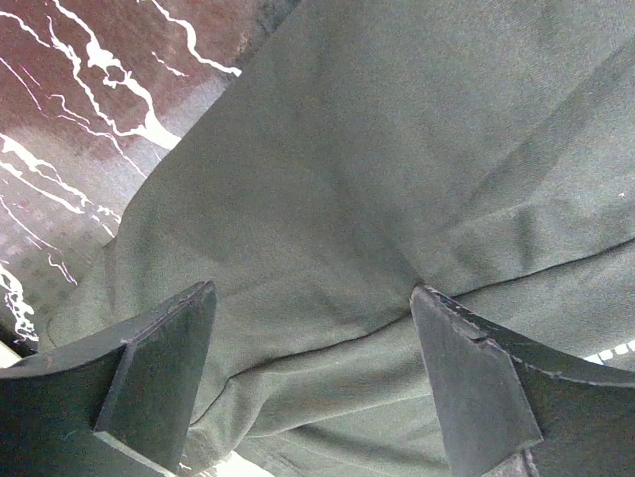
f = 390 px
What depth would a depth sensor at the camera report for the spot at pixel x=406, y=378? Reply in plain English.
Its depth is about 17.4 cm.
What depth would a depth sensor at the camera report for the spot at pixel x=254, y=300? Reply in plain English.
Its depth is about 17.9 cm.
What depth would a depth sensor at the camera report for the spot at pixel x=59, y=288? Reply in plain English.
Its depth is about 21.0 cm.
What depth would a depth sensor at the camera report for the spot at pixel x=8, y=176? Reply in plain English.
Its depth is about 17.4 cm.
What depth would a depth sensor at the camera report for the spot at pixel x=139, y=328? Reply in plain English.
Its depth is about 9.5 cm.
